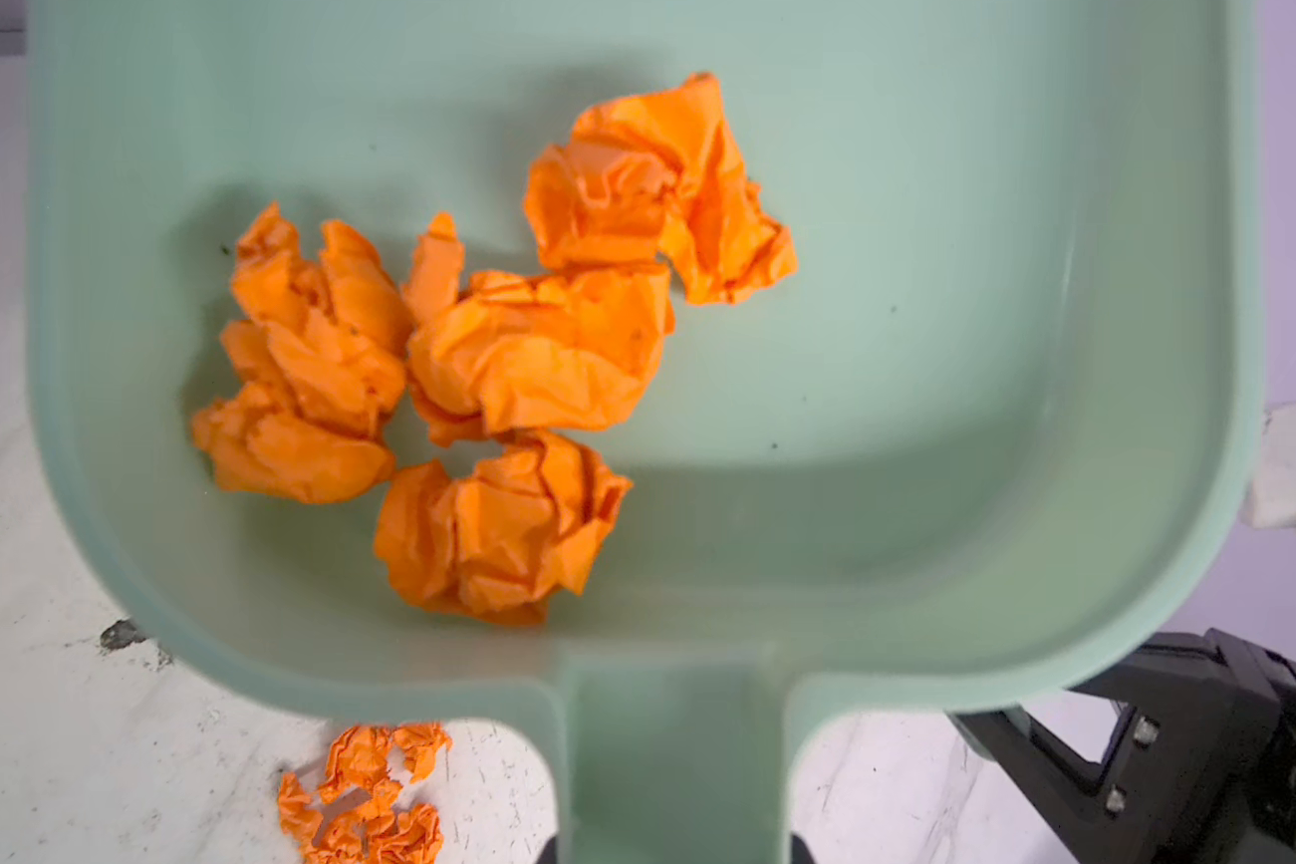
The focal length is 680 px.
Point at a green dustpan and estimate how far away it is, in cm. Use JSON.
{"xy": [937, 450], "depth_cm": 10.3}
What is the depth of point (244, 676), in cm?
6.9
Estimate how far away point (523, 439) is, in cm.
9.6
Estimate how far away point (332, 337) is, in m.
0.088
